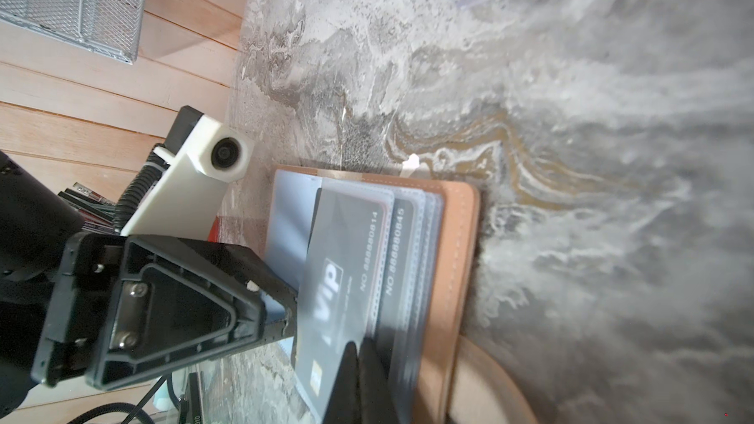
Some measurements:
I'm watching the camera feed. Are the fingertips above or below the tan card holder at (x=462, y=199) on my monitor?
Below.

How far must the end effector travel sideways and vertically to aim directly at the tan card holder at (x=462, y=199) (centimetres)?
Right 3.3 centimetres; up 4.9 centimetres.

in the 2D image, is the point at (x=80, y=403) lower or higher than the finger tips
Lower.

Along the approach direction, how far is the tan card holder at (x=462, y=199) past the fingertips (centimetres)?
1.3 centimetres.

